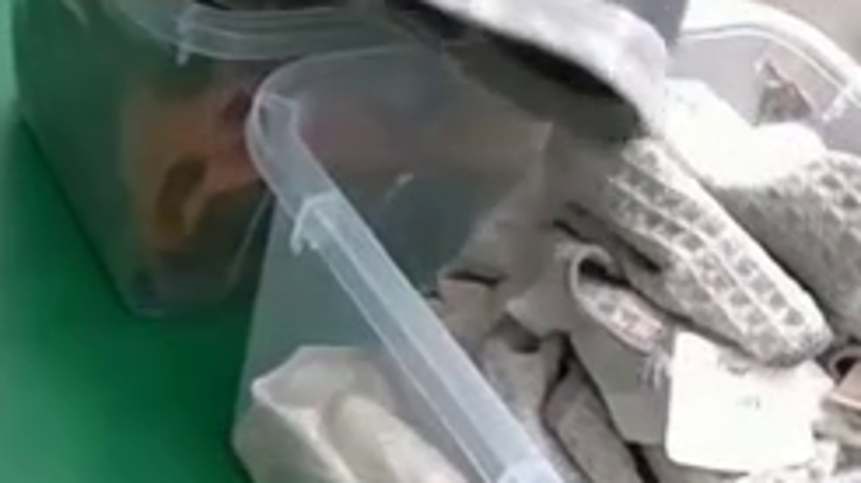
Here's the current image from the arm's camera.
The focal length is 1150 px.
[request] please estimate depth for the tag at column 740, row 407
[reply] 23.7 cm
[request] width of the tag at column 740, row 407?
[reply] 2.3 cm
